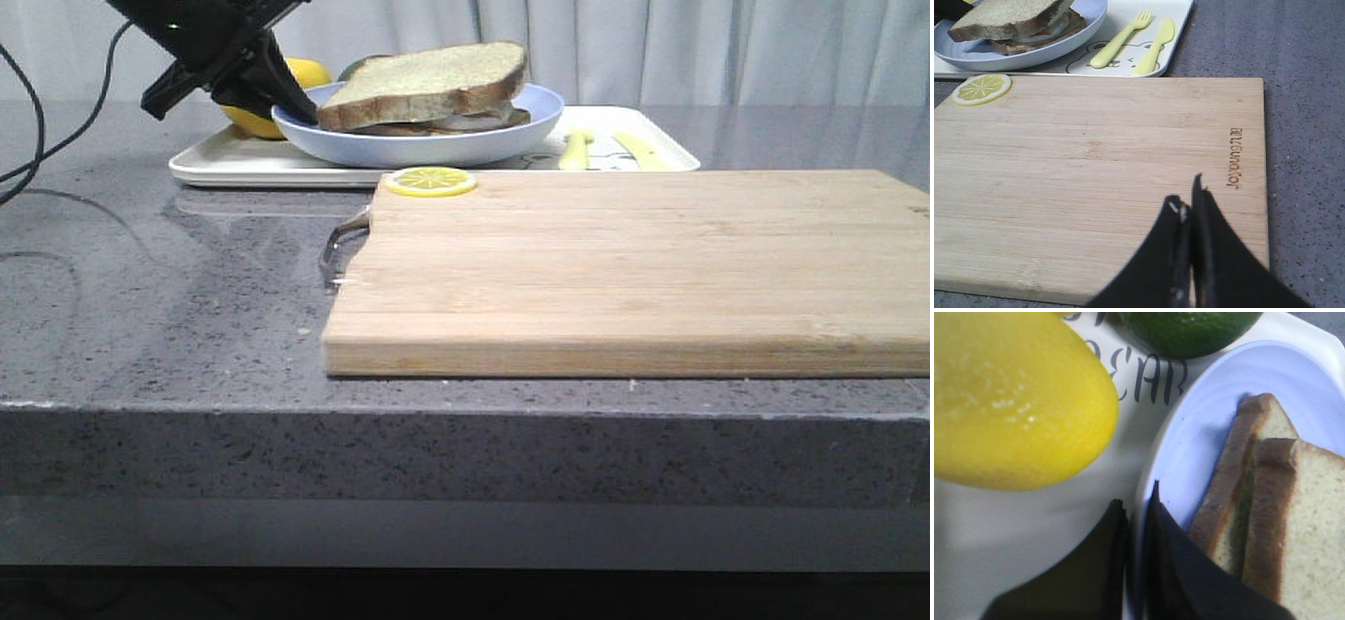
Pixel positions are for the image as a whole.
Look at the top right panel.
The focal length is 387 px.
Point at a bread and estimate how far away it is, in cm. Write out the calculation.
Pixel: (1015, 3)
Opposite edges: (960, 18), (1071, 4)
Size in the image = √((1071 − 960)² + (18 − 4)²) = 112 px
Physical size ≈ 14.2 cm
Depth = focal length × physical size ÷ size in the image = 387 × 14.2 ÷ 112 = 49.1 cm
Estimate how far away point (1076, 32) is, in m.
0.484
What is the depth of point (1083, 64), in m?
0.482
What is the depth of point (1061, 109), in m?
0.379
